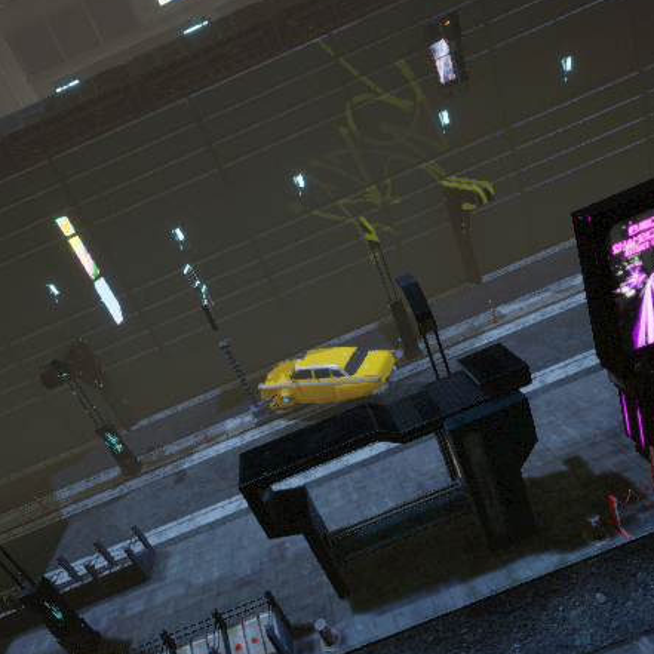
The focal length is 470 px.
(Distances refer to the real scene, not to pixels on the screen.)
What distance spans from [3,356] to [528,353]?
71.5 ft

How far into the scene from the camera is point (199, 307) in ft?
70.4

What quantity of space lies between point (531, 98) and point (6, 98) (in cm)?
4360

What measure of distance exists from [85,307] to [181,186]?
7.13m

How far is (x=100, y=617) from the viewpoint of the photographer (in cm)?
1248

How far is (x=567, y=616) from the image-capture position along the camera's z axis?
30.3ft

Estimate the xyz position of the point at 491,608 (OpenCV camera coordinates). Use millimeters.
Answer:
(3220, 5561, 9417)

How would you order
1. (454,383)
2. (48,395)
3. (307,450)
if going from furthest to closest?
(48,395) > (454,383) > (307,450)

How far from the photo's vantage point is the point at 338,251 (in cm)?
2148

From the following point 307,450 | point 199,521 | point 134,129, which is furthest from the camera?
point 134,129

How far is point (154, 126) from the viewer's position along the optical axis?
733 inches

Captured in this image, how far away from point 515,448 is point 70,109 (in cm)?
1977

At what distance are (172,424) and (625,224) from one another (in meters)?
18.6

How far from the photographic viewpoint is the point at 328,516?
12800 mm

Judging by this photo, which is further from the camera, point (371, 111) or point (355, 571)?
point (371, 111)

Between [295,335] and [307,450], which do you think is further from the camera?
[295,335]

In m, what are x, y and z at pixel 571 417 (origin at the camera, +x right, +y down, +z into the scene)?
(6.46, 2.41, 12.87)

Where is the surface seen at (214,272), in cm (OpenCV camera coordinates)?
(-506, -243, 2093)

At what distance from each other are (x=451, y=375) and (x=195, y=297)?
1403 cm

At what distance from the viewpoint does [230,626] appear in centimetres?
996

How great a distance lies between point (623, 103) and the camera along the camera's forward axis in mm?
21201

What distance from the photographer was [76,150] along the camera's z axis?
18.4 meters

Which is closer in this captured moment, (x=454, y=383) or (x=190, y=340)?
(x=454, y=383)
